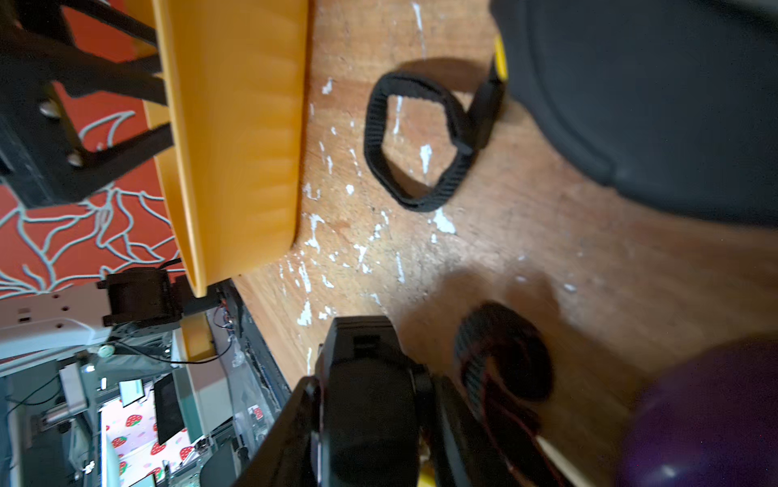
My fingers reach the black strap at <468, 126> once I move 0.9 inches right, 3.1 inches up and 0.7 inches forward.
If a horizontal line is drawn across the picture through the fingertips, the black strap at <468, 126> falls above it.
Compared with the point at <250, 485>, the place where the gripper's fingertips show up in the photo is higher.
